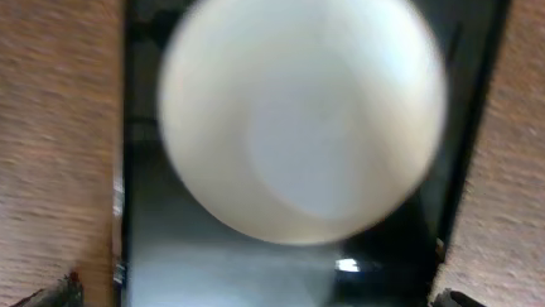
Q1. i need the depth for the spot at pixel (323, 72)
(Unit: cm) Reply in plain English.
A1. Roughly 8.9 cm from the viewpoint.

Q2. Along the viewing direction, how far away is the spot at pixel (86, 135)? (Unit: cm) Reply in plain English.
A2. It's 8.8 cm away.

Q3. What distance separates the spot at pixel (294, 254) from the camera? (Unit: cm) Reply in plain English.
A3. It's roughly 9.8 cm from the lens.

